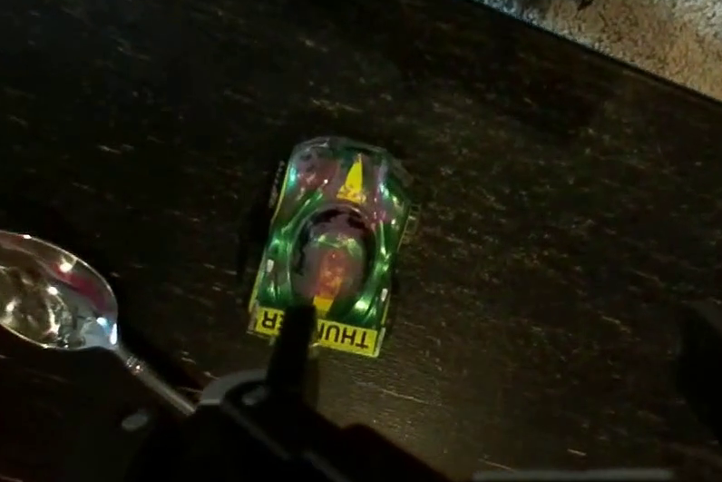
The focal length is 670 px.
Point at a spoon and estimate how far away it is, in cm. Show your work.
Location: (33, 286)
Edges: (61, 350), (99, 274)
Span in the image = √((99 - 61)² + (350 - 274)²) = 85 px
True span ≈ 3.5 cm
Distance = focal length × true span / span in the image = 670 × 3.5 / 85 = 27.6 cm
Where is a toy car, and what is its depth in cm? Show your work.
Location: (344, 213)
Edges: (268, 230), (395, 255)
Span in the image = √((395 - 268)² + (255 - 230)²) = 129 px
True span ≈ 5.2 cm
Distance = focal length × true span / span in the image = 670 × 5.2 / 129 = 27.0 cm
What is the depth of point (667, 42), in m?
0.684
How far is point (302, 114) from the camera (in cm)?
28.1
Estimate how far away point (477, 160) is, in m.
0.290
